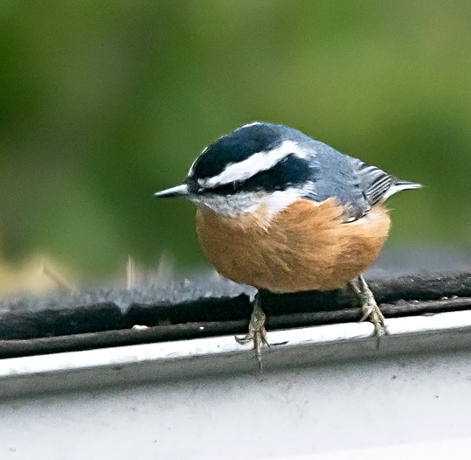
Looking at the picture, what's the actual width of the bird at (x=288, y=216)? 6.2 cm.
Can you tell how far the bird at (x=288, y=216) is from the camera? 38.2 cm.
